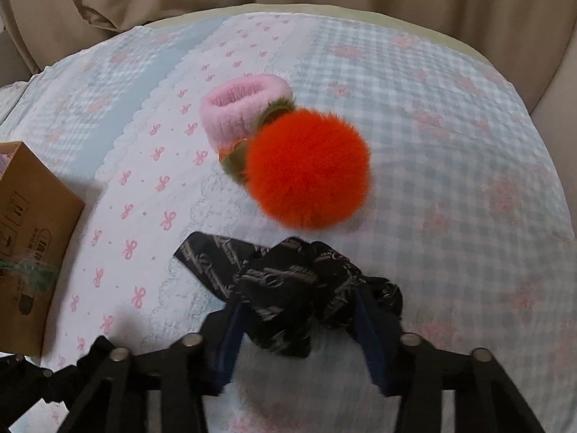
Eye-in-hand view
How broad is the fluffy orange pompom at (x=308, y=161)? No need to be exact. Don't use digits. Seven centimetres
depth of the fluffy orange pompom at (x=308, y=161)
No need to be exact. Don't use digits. Thirteen centimetres
